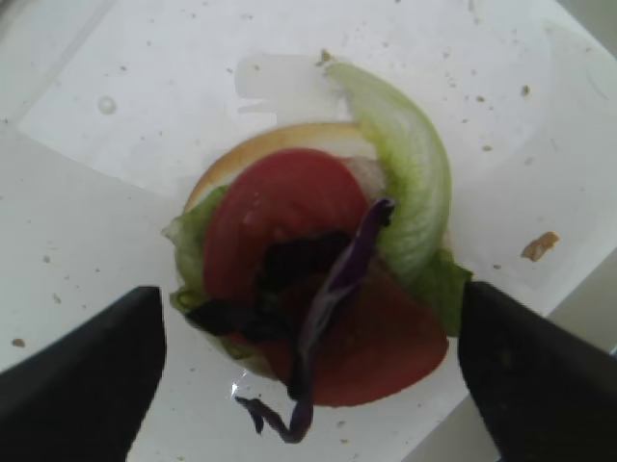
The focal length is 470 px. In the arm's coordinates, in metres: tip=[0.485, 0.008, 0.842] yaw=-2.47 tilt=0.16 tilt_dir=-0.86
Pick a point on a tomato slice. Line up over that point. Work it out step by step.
Tomato slice: at (296, 192)
Where the gripper would land: (313, 309)
Offset right in the picture ≈ -0.005 m
Offset up in the picture ≈ 0.028 m
Picture right, in the arm's axes = (cos(yaw), sin(yaw)) = (cos(-2.47), sin(-2.47)) = (-0.783, -0.622)
Picture up, in the arm's axes = (-sin(yaw), cos(yaw)) = (0.622, -0.783)
Move = offset right · picture right + offset up · picture up = -0.005 · (-0.783, -0.622) + 0.028 · (0.622, -0.783) = (0.021, -0.019) m
New position = tip + move = (0.485, 0.008) + (0.021, -0.019) = (0.506, -0.011) m
Distance to move = √(0.021² + (-0.019)²) = 0.028 m
Lined up before the move (within 0.02 m)? 0.028 ≥ 0.02, so no
